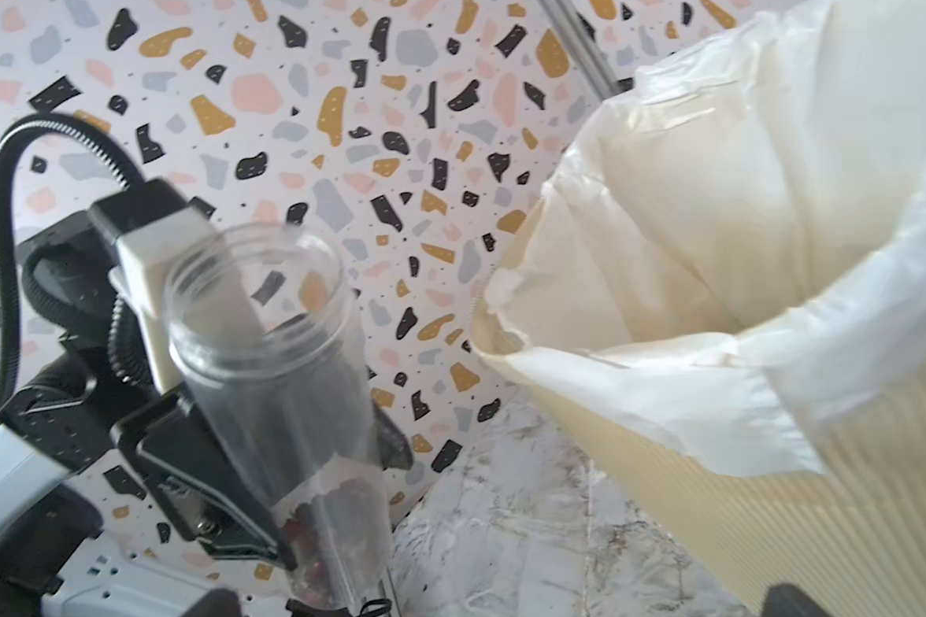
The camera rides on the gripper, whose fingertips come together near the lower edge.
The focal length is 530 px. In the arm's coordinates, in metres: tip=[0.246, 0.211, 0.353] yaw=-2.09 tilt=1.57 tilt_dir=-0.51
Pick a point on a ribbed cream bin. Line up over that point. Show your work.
Ribbed cream bin: pixel (903, 541)
Going straight down, the gripper lands: below the image
Gap right in the image: about 0.080 m
Gap up in the image: about 0.092 m
Image right, in the arm's axes = (cos(yaw), sin(yaw)) = (cos(-2.09), sin(-2.09)) = (-0.496, -0.868)
Image up, in the arm's axes = (-sin(yaw), cos(yaw)) = (0.868, -0.496)
Move = gap right * image right + gap up * image up = 0.080 * (-0.496, -0.868) + 0.092 * (0.868, -0.496) = (0.040, -0.115) m
Goal = tip + move = (0.246, 0.211) + (0.040, -0.115) = (0.286, 0.096) m
Distance to move = sqrt(0.040^2 + (-0.115)^2) = 0.122 m
Lined up before moving (within 0.02 m)? 0.122 >= 0.02, so no
